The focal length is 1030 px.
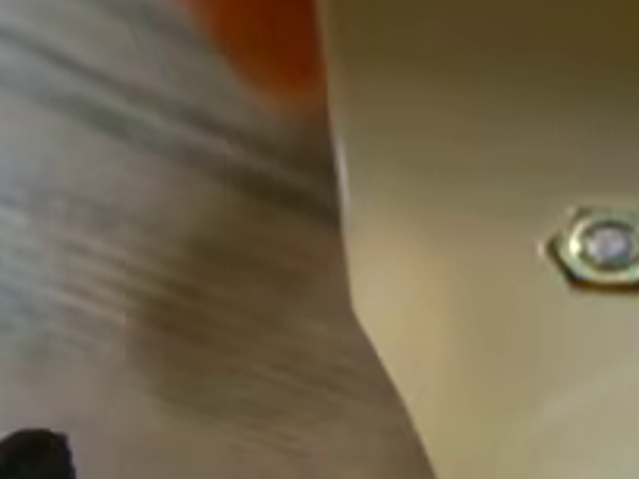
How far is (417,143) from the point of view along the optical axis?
0.194ft

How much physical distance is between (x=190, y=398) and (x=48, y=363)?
0.047ft

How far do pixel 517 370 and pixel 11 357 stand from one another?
0.198ft

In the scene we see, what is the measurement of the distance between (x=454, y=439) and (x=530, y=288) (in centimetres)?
1.6

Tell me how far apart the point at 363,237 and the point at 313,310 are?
32 millimetres

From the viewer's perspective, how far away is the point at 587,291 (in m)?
0.06

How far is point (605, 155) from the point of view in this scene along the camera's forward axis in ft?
0.18

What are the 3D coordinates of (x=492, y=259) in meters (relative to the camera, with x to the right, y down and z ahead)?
(0.011, 0.001, 0.064)

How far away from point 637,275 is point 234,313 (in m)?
0.05

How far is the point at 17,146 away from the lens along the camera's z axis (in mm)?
92

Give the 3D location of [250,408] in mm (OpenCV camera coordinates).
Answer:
(-6, 17, 108)

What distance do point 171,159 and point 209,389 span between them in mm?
29

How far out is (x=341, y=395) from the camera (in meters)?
0.10

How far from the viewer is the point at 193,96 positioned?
0.08 metres

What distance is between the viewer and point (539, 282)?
0.06m

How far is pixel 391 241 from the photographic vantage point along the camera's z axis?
0.212 feet

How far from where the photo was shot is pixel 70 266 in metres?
0.10

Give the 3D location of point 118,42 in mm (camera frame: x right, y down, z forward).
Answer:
(-15, -15, 82)
